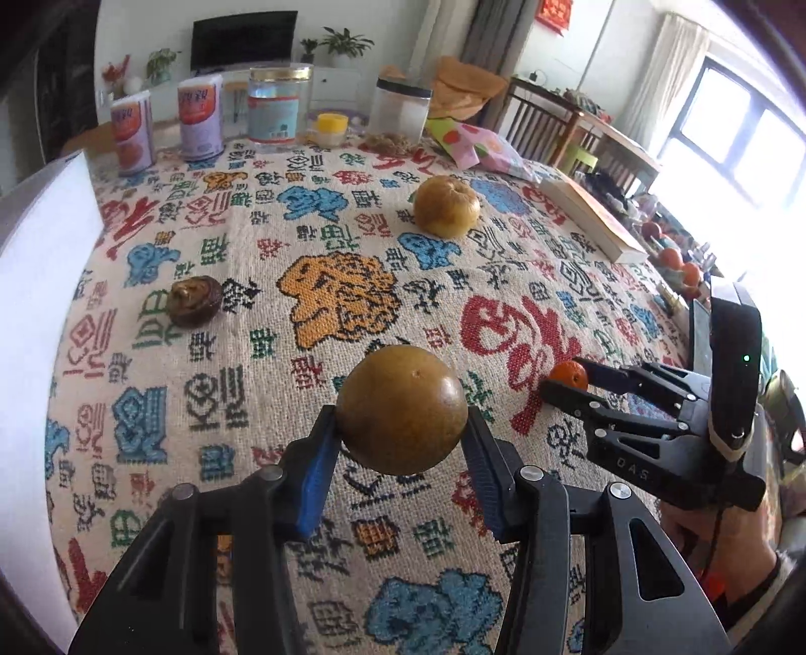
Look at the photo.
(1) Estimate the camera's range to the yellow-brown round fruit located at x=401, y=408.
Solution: 10.6cm
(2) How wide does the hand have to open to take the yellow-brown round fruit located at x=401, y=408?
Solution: 4.8cm
